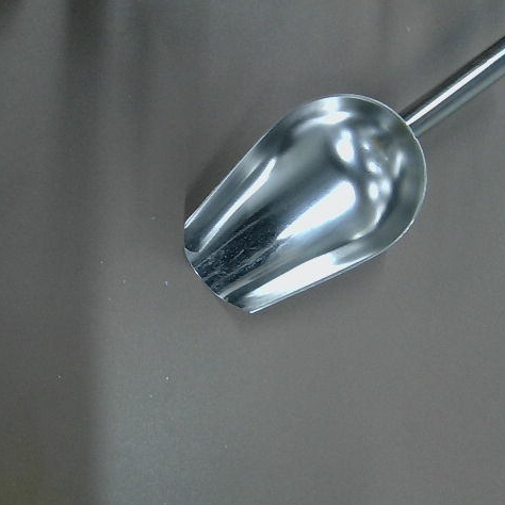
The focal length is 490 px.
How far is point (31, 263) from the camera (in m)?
0.315
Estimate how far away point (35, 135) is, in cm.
30.8
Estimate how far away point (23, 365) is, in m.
0.320
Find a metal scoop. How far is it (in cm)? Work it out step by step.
Location: (326, 191)
Endpoints: (339, 95), (406, 229)
Size in pixels = sqrt((406 - 339)^2 + (229 - 95)^2) = 150 px
True size ≈ 8.6 cm
Depth = focal length * true size / size in pixels = 490 * 8.6 / 150 = 28.1 cm
